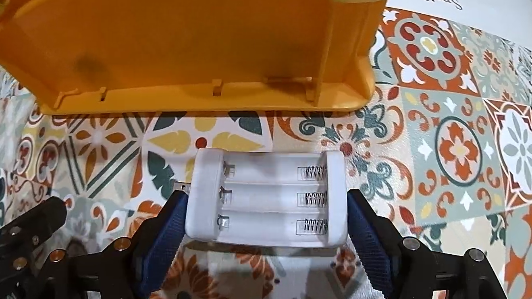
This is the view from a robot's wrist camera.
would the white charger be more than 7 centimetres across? No.
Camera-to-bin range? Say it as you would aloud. Ten centimetres.
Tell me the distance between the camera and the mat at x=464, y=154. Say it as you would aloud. Fourteen centimetres.
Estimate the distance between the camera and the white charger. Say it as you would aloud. Eleven centimetres.
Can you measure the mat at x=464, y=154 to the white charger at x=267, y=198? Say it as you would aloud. Fifteen centimetres.
